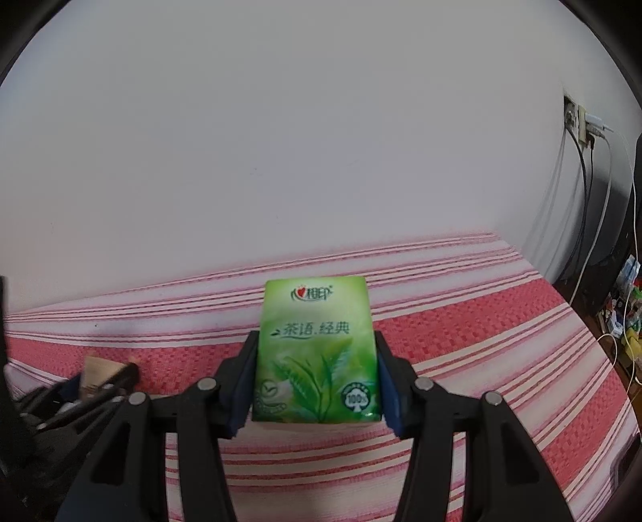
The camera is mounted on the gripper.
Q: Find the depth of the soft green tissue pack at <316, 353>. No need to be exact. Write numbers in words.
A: four inches
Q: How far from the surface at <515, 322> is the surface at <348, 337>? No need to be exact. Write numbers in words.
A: nine inches
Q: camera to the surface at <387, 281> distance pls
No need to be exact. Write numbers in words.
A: ten inches
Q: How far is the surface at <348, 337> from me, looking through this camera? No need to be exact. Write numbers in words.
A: four inches
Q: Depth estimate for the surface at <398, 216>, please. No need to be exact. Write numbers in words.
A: twelve inches
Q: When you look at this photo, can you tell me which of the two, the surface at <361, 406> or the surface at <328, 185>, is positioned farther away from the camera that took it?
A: the surface at <328, 185>
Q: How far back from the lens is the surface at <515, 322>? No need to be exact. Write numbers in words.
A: eight inches
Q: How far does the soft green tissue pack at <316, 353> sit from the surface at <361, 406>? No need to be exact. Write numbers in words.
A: one inch
